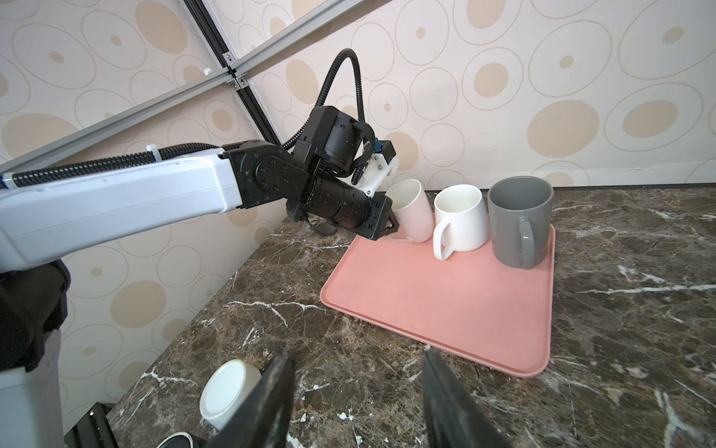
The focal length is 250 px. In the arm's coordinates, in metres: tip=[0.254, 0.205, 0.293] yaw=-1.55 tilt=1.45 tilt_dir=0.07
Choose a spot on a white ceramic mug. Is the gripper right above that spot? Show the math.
White ceramic mug: pixel (461, 221)
Going straight down, the gripper lands: below the image
Offset right in the image ~ 0.114 m
Offset up in the image ~ 0.297 m
Image right, in the arm's axes = (cos(yaw), sin(yaw)) = (cos(-1.55), sin(-1.55)) = (0.021, -1.000)
Image up, in the arm's axes = (-sin(yaw), cos(yaw)) = (1.000, 0.021)
Move = offset right * image right + offset up * image up = 0.114 * (0.021, -1.000) + 0.297 * (1.000, 0.021) = (0.299, -0.108) m
Goal = tip + move = (0.254, 0.205) + (0.299, -0.108) = (0.553, 0.097) m
Length of the move = sqrt(0.299**2 + (-0.108)**2) = 0.318 m
Lined up (within 0.02 m)? 0.318 >= 0.02, so no
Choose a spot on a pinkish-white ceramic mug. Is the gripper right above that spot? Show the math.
Pinkish-white ceramic mug: pixel (411, 211)
Going straight down, the gripper lands: below the image
Offset right in the image ~ 0.040 m
Offset up in the image ~ 0.346 m
Image right, in the arm's axes = (cos(yaw), sin(yaw)) = (cos(-1.55), sin(-1.55)) = (0.021, -1.000)
Image up, in the arm's axes = (-sin(yaw), cos(yaw)) = (1.000, 0.021)
Move = offset right * image right + offset up * image up = 0.040 * (0.021, -1.000) + 0.346 * (1.000, 0.021) = (0.347, -0.033) m
Goal = tip + move = (0.254, 0.205) + (0.347, -0.033) = (0.601, 0.172) m
Length of the move = sqrt(0.347**2 + (-0.033)**2) = 0.349 m
Lined up (within 0.02 m)? 0.349 >= 0.02, so no
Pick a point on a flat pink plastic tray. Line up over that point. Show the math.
Flat pink plastic tray: pixel (446, 295)
Going straight down, the gripper lands: below the image
Offset right in the image ~ 0.054 m
Offset up in the image ~ 0.226 m
Image right, in the arm's axes = (cos(yaw), sin(yaw)) = (cos(-1.55), sin(-1.55)) = (0.021, -1.000)
Image up, in the arm's axes = (-sin(yaw), cos(yaw)) = (1.000, 0.021)
Move = offset right * image right + offset up * image up = 0.054 * (0.021, -1.000) + 0.226 * (1.000, 0.021) = (0.227, -0.049) m
Goal = tip + move = (0.254, 0.205) + (0.227, -0.049) = (0.481, 0.156) m
Length of the move = sqrt(0.227**2 + (-0.049)**2) = 0.232 m
Already lined up (within 0.02 m)? 0.232 >= 0.02, so no
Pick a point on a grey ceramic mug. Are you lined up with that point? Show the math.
Grey ceramic mug: pixel (519, 221)
Going straight down, the gripper lands: below the image
Offset right in the image ~ 0.172 m
Offset up in the image ~ 0.229 m
Image right, in the arm's axes = (cos(yaw), sin(yaw)) = (cos(-1.55), sin(-1.55)) = (0.021, -1.000)
Image up, in the arm's axes = (-sin(yaw), cos(yaw)) = (1.000, 0.021)
Move = offset right * image right + offset up * image up = 0.172 * (0.021, -1.000) + 0.229 * (1.000, 0.021) = (0.233, -0.167) m
Goal = tip + move = (0.254, 0.205) + (0.233, -0.167) = (0.487, 0.038) m
Length of the move = sqrt(0.233**2 + (-0.167)**2) = 0.287 m
Lined up (within 0.02 m)? 0.287 >= 0.02, so no
